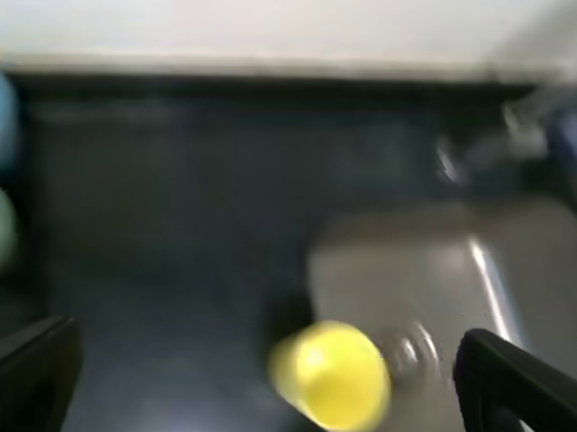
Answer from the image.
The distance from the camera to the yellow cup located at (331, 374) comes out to thirty-three centimetres.
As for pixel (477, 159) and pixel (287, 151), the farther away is pixel (477, 159).
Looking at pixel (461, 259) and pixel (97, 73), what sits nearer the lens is pixel (97, 73).
